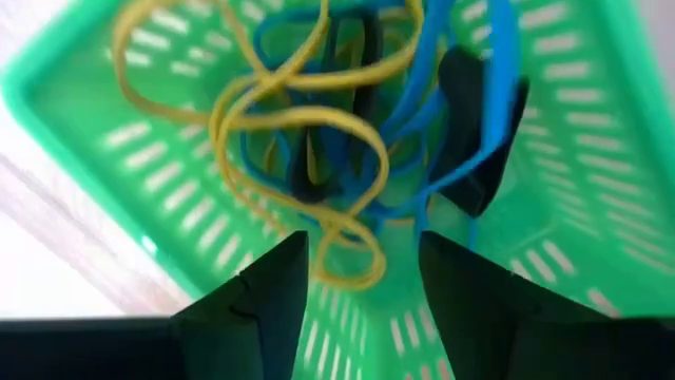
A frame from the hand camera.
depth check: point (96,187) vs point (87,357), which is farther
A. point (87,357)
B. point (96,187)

B

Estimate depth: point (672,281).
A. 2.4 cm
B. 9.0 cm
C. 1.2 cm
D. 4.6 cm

B

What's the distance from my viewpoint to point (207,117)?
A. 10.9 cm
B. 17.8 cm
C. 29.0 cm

A

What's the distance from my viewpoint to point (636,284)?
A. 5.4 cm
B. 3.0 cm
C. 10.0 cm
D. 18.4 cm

C

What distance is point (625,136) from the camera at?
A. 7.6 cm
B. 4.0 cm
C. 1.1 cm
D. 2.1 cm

A

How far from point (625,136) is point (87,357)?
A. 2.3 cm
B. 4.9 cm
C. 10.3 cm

C

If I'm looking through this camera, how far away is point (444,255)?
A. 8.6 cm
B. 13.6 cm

A

